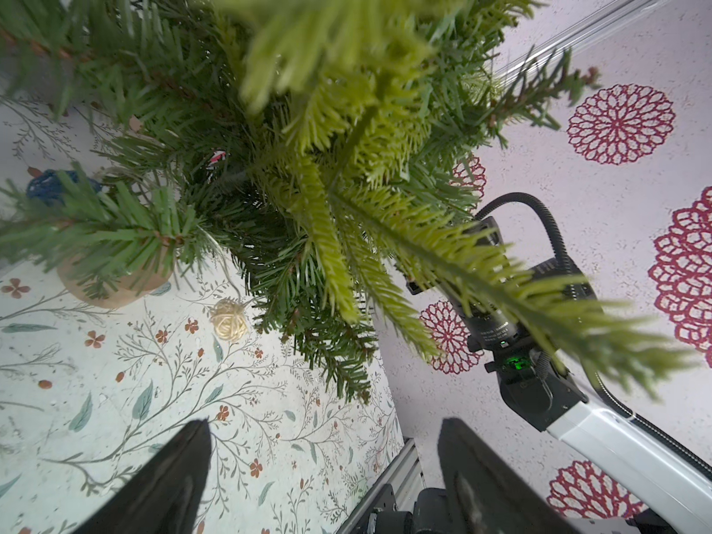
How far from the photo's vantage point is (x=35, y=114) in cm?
24.1

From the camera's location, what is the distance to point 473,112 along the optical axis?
0.12m

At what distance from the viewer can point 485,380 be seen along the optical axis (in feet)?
2.49

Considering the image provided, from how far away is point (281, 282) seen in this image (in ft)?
0.57

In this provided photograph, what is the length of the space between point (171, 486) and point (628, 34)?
108.1 cm

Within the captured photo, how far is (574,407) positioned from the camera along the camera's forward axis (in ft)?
1.00

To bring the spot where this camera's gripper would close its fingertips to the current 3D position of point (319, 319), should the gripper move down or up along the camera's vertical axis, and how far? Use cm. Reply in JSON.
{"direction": "up", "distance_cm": 2.2}

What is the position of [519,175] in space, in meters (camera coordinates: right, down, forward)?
(0.414, -0.220, 0.800)

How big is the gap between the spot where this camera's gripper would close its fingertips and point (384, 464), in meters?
0.59

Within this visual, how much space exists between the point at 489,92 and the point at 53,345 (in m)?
0.32

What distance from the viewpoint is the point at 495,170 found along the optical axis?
829 mm

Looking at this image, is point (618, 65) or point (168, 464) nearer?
point (168, 464)

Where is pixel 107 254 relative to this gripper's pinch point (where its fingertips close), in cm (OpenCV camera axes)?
(-8.4, -5.4, 0.8)

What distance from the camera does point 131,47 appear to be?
0.11 metres

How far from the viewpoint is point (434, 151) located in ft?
0.44

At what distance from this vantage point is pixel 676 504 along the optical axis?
0.30 metres

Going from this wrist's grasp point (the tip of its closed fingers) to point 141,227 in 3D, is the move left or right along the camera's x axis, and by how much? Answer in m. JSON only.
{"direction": "left", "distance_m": 0.076}

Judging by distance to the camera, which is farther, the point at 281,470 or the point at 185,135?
the point at 281,470

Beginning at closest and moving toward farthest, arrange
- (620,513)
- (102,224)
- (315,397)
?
(102,224) → (315,397) → (620,513)

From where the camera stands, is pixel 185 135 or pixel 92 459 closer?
pixel 185 135

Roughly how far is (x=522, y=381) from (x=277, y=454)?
29.3 cm

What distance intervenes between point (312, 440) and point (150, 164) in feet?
1.32

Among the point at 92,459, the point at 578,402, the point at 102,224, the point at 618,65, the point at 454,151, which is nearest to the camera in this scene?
the point at 102,224

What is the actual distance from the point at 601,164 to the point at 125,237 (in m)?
0.91

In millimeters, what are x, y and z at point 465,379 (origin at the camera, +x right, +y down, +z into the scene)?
(271, 266, 779)

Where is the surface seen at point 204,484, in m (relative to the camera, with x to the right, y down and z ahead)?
(-0.047, 0.063, 0.089)

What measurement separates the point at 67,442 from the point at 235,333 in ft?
0.59
